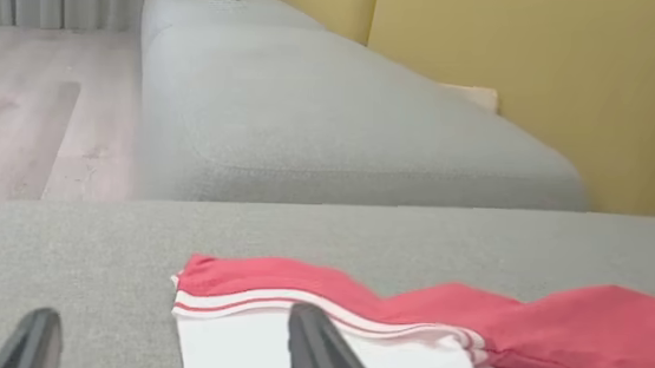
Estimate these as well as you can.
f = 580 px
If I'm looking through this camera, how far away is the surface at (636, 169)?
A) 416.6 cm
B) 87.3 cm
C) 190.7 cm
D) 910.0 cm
B
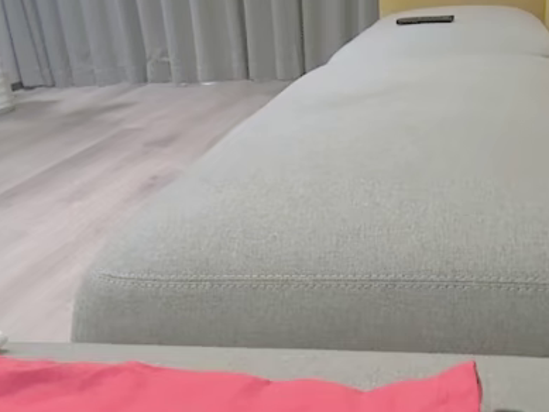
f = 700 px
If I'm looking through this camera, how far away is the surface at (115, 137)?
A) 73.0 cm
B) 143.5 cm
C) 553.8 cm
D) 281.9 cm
D
